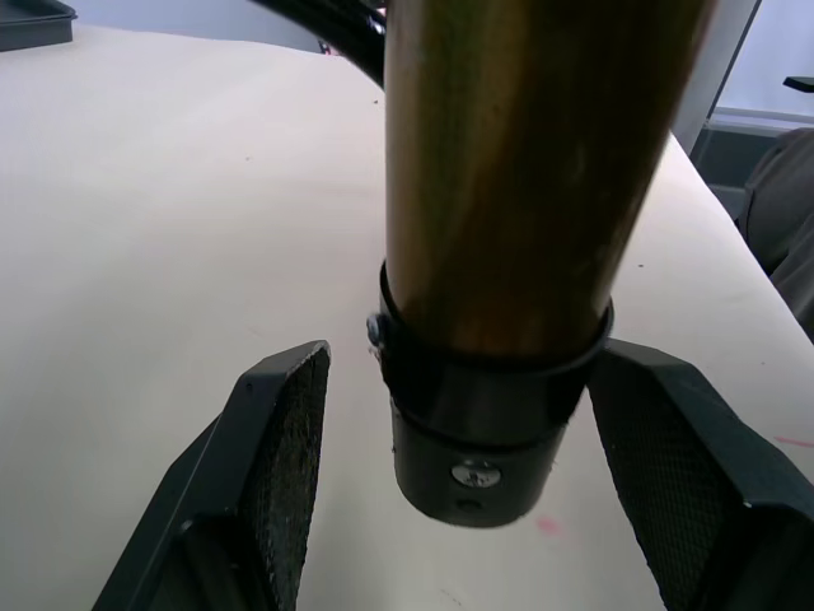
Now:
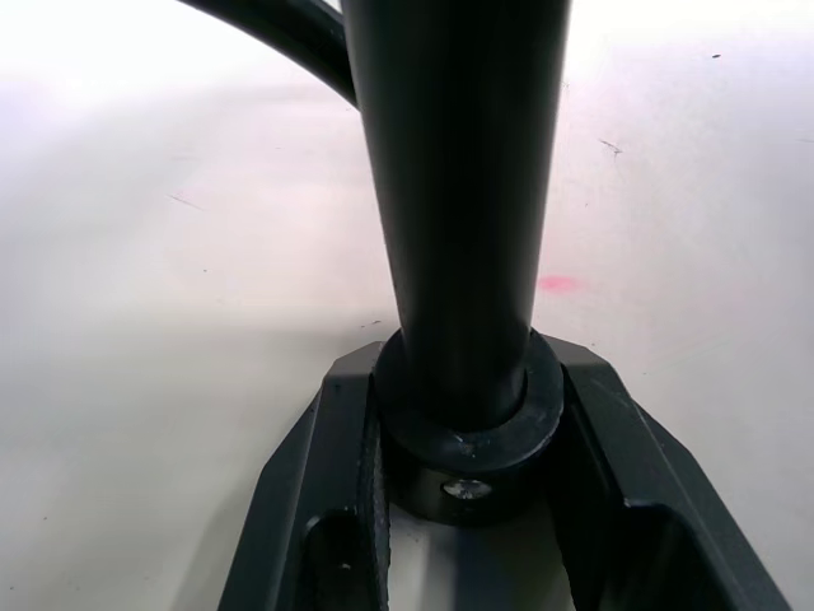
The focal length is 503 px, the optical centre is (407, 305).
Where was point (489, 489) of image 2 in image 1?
on the gripper
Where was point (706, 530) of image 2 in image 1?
on the gripper
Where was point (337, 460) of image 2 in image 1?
on the gripper
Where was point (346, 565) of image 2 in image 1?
on the gripper
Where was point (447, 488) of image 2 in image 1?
on the gripper
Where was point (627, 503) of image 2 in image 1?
on the gripper
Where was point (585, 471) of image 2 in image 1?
on the gripper
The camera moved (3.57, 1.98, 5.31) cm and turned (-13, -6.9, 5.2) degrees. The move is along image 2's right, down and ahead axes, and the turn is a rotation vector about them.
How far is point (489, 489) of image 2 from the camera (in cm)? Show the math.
Same point in image 1: it moves with the camera, so can't triangulate
Depth ≈ 7.0 cm
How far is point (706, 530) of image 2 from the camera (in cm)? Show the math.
Same point in image 1: it moves with the camera, so can't triangulate
Depth ≈ 5.7 cm
